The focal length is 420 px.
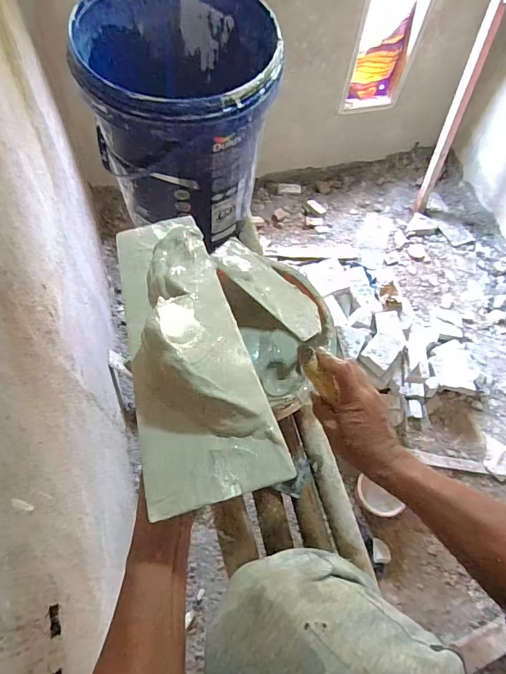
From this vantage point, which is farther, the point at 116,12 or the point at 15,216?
the point at 15,216

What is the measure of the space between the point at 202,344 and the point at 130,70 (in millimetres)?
656

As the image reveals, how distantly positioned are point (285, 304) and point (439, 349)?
2.53 meters

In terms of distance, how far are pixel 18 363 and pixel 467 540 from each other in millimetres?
957

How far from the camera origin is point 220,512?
70.1 cm

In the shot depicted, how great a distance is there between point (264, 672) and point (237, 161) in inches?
26.78

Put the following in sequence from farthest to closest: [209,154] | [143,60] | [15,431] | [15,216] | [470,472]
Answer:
[470,472], [15,216], [15,431], [143,60], [209,154]

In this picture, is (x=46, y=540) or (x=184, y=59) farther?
(x=46, y=540)

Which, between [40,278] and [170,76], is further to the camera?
[40,278]

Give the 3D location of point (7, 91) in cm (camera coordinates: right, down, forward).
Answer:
(-82.9, -82.9, 143.7)

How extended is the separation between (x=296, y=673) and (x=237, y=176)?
2.300ft

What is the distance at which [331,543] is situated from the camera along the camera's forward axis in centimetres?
71.7

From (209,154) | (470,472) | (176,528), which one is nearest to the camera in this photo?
(176,528)

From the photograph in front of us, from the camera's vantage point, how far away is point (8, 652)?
69.6 cm

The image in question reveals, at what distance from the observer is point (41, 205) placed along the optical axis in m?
1.52

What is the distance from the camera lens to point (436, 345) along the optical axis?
2731mm

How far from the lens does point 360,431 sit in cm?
47.9

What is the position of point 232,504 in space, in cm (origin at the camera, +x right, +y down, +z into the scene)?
(-3.3, 27.5, 70.0)

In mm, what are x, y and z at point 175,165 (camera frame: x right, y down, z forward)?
(-122, -270, 668)

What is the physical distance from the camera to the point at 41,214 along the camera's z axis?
1497mm

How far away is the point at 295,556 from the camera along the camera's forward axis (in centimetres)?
35.4

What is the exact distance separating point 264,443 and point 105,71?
72.9 cm

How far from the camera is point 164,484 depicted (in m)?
0.33
